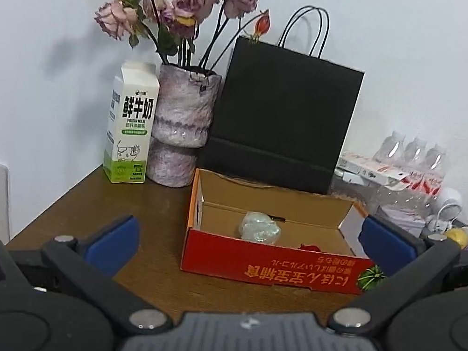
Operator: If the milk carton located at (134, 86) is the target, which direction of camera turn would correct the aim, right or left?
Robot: left
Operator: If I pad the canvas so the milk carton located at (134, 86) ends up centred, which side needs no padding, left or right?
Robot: right
